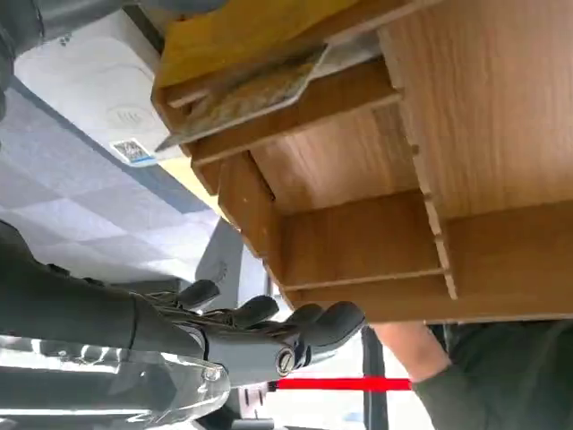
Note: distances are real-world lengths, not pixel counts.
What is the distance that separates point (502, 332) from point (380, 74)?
786 millimetres

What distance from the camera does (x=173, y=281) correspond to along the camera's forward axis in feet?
11.68

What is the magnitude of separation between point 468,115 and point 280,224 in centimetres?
13.1

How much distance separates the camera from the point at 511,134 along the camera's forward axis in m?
0.20

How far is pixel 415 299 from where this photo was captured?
0.766ft

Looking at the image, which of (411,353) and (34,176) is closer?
(411,353)

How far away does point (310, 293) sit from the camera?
264mm

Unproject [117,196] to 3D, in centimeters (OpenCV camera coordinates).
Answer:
(-94.0, -10.3, 209.1)

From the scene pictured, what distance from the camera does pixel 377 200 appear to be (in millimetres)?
244

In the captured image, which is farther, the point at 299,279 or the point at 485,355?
the point at 485,355

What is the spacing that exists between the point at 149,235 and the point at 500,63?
2.62m

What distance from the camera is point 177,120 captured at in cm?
18.0

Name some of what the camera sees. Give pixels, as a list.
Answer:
- card [250,96]

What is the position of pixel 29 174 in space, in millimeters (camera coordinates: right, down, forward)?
(-1327, -212, 1902)

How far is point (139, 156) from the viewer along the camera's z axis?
11.11 inches

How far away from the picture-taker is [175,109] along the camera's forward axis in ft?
0.59

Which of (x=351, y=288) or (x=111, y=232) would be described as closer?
(x=351, y=288)

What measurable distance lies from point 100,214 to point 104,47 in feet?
7.74
